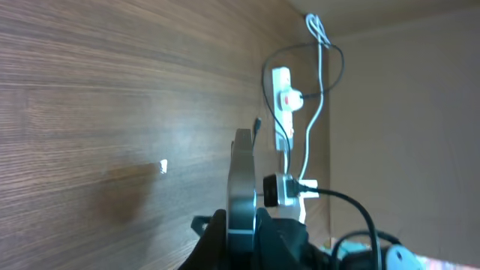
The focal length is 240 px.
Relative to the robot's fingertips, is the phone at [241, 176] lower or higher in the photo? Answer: In the photo, the phone at [241, 176] appears higher than the robot's fingertips.
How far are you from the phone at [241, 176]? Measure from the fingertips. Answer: It's 27 millimeters.
